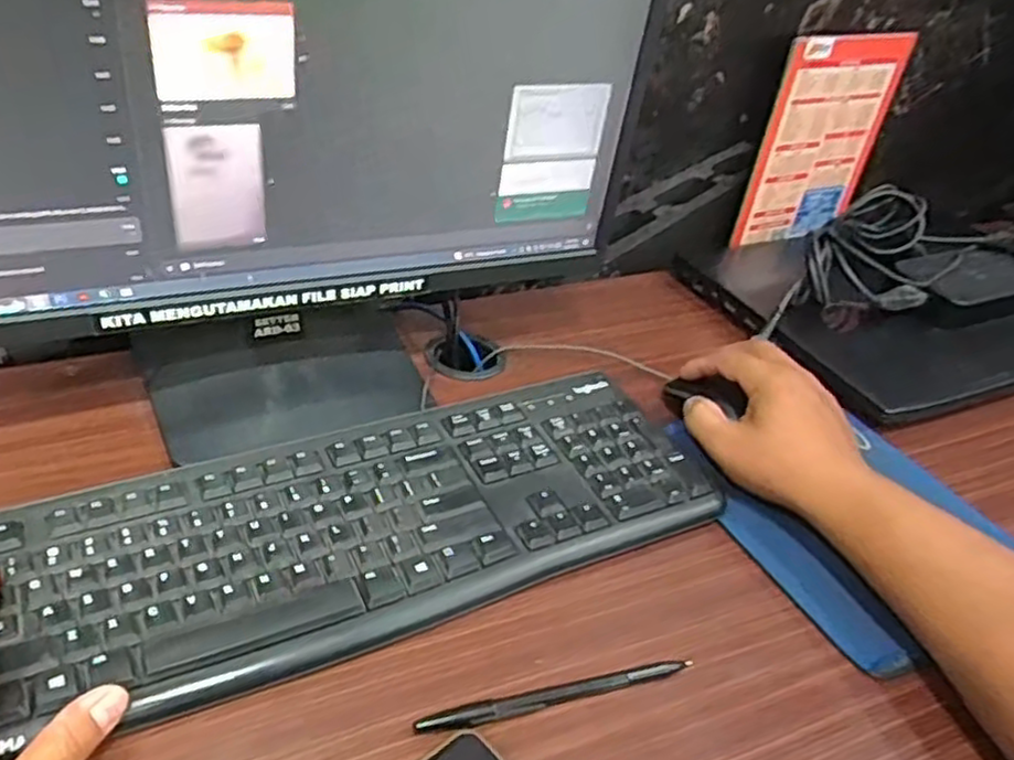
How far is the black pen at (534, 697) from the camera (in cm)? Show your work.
Opposite edges: (412, 729), (690, 665)
True span across the view ≈ 14.4 cm
Span in pixels = √((690 − 412)² + (729 − 665)²) = 285 px
Focal length ≈ 760 px
Depth = focal length × true span / span in pixels = 760 × 14.4 / 285 = 38.4 cm
